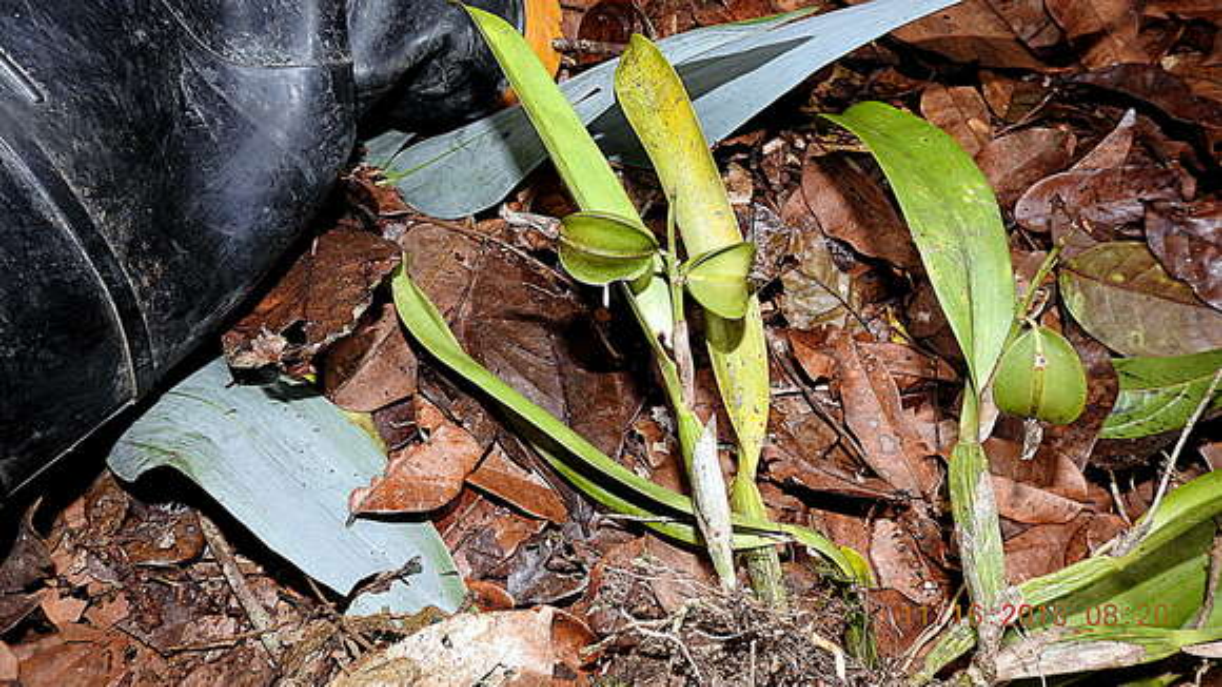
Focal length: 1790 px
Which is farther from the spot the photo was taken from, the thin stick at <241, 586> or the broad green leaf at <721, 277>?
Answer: The thin stick.
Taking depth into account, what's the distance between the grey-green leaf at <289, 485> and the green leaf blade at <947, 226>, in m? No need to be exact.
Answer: 0.25 m.
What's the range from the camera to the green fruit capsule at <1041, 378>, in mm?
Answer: 597 mm.
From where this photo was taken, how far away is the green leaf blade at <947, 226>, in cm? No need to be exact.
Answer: 62 cm.
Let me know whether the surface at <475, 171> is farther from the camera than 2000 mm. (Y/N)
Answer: N.
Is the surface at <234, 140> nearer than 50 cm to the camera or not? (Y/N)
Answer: N.
